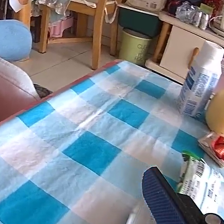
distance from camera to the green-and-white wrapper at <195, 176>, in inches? Somewhere near 10.0 in.
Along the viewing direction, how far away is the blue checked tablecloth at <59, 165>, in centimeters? Somewhere near 25.8 cm.
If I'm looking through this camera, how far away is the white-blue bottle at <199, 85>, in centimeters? The white-blue bottle at <199, 85> sits about 38.1 cm away.
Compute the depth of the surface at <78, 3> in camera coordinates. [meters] 1.297 m.
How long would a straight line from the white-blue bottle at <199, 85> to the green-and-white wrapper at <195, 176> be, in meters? Roughly 0.180 m in a straight line.
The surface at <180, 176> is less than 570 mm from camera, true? yes
